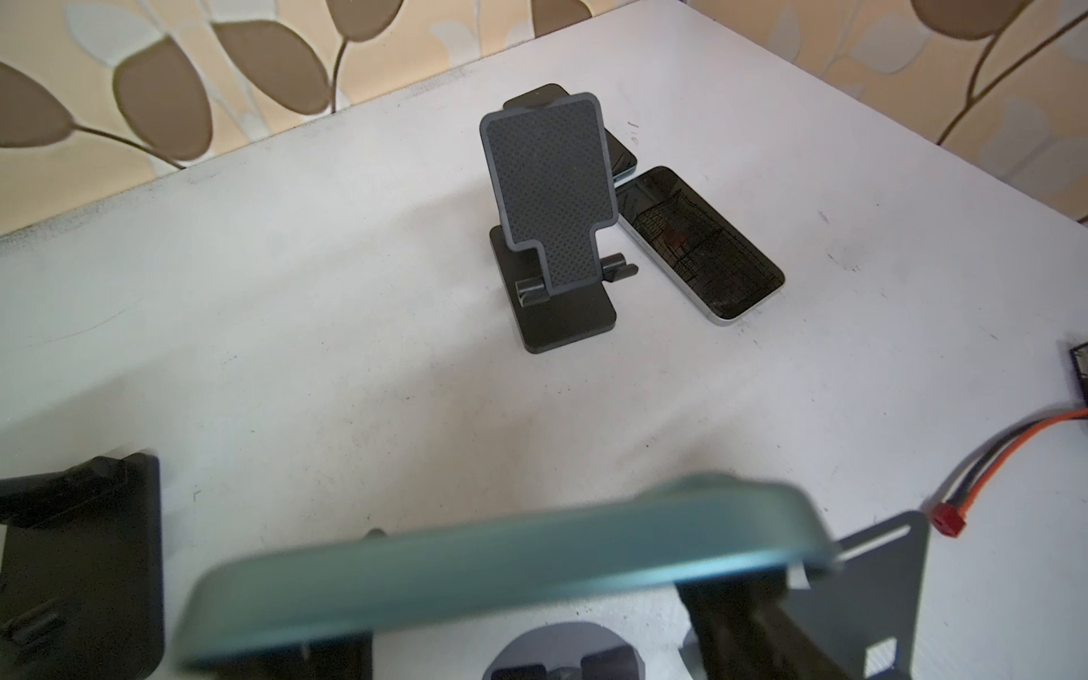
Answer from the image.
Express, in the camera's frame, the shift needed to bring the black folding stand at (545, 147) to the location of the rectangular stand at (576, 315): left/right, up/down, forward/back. 2 centimeters to the right, then 8 centimeters down, then 7 centimeters forward
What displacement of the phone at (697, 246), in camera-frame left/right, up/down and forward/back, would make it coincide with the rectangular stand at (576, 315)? 10 centimeters to the left, then 5 centimeters down, then 3 centimeters back
